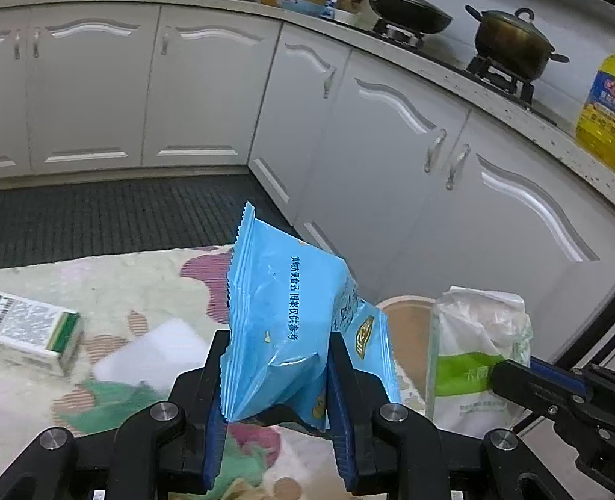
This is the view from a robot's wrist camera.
Estimate depth: pixel 297,307. A rough figure will do.
Approximately 4in.
Give a pixel on the dark floor mat, and its distance along the optical axis in inches.
90,217, 45in
Find the blue snack bag and give the pixel.
283,319
